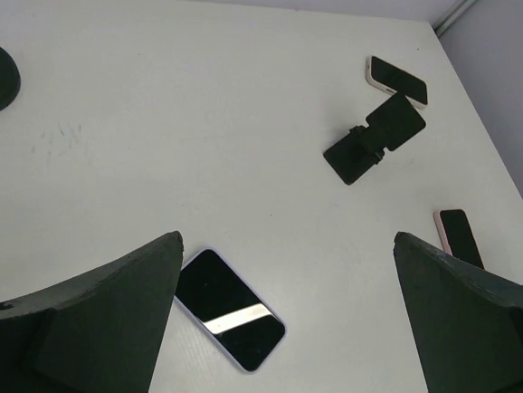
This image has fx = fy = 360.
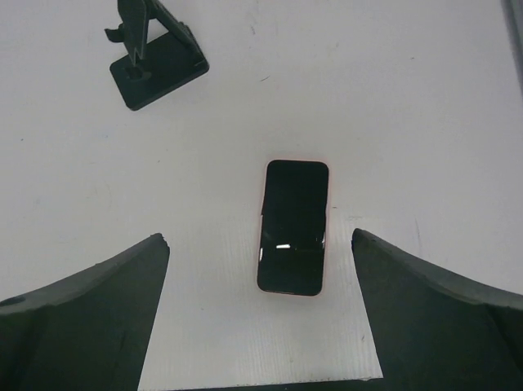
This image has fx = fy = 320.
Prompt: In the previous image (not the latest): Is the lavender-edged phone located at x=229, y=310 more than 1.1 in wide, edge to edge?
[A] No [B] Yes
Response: [B] Yes

